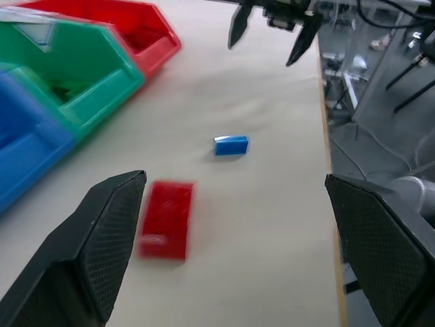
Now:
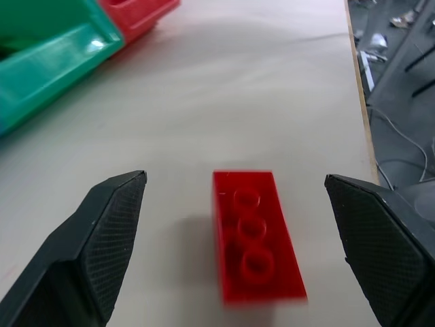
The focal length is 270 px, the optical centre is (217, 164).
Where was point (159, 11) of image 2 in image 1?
[168, 55]
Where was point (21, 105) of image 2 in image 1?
[82, 129]
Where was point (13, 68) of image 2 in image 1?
[76, 104]
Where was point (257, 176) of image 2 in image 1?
moved
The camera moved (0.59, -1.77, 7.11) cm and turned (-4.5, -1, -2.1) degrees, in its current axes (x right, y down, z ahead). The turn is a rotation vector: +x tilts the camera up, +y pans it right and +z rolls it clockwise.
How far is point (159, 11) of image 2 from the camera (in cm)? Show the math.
In image 1: (168, 55)
Lens distortion: small
With the camera's turn undone = (168, 55) rotated by (4.5, 1, 2.1) degrees = (176, 28)
Shift in x = 176 − 159 = 17 px
Pixels from centre = 176 − 217 = -41 px
Depth = (focal length × move right − pixels from centre × move ahead) / shift = (270 × 0.59 − (-41) × 7.11) / 17 = (159.3 − (-291.51)) / 17 = 450.81 / 17 = 26.5 cm
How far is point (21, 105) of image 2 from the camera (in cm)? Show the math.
In image 1: (82, 129)
Lens distortion: small
With the camera's turn undone = (82, 129) rotated by (4.5, 1, 2.1) degrees = (88, 103)
Shift in x = 88 − 21 = 67 px
Pixels from centre = 88 − 217 = -129 px
Depth = (focal length × move right − pixels from centre × move ahead) / shift = (270 × 0.59 − (-129) × 7.11) / 67 = (159.3 − (-917.19)) / 67 = 1076.49 / 67 = 16.1 cm
